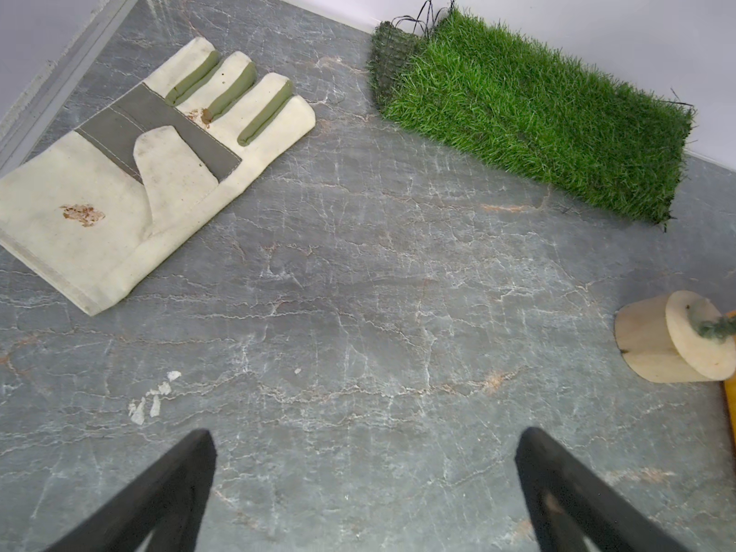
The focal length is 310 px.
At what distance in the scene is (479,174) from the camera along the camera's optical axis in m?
0.354

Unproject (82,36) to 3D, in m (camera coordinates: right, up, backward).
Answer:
(-0.273, 0.215, -0.285)

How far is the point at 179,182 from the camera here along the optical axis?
254 mm

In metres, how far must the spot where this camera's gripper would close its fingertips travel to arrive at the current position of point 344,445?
0.152

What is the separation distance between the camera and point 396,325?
0.890 feet

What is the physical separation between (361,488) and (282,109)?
31.7 cm

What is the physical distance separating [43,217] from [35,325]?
77 mm

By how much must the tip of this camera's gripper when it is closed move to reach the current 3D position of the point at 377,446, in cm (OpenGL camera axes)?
(1.0, -7.1, -14.1)

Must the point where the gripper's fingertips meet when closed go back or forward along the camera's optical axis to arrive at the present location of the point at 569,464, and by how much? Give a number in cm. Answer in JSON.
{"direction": "back", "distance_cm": 1.8}

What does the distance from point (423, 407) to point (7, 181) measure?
35.9 cm

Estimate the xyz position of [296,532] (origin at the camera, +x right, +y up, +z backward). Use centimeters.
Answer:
(-4.8, -16.0, -20.7)

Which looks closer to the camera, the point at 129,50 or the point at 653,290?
the point at 129,50

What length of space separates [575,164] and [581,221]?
0.063m

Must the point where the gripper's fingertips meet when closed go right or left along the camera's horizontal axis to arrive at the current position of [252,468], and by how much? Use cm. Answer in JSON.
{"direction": "left", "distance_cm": 7.7}

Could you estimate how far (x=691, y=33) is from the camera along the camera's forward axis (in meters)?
0.379

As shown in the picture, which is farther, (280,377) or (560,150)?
(560,150)

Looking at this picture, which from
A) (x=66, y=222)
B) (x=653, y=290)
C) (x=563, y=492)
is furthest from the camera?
(x=653, y=290)

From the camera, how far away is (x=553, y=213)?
14.23 inches

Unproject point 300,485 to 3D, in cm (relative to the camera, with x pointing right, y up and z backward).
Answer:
(-4.7, -13.6, -21.6)

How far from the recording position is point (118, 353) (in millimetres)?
214

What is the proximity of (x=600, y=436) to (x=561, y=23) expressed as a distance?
1.432 feet

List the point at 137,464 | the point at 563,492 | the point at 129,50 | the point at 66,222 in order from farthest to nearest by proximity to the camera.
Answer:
the point at 129,50
the point at 66,222
the point at 137,464
the point at 563,492

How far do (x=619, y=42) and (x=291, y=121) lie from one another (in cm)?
42.3

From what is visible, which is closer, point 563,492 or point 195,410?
point 563,492

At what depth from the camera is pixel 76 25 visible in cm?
28.9

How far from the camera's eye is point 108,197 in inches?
9.47

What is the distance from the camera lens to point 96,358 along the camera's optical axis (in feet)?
0.688
